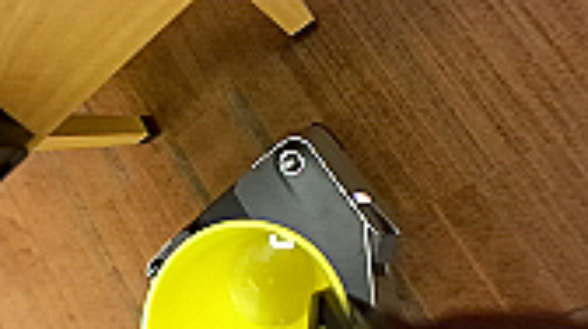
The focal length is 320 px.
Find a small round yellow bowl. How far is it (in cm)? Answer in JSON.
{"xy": [239, 278], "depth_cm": 17.2}
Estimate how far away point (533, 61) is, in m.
0.73
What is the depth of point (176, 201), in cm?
118.8
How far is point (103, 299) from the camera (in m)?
1.45
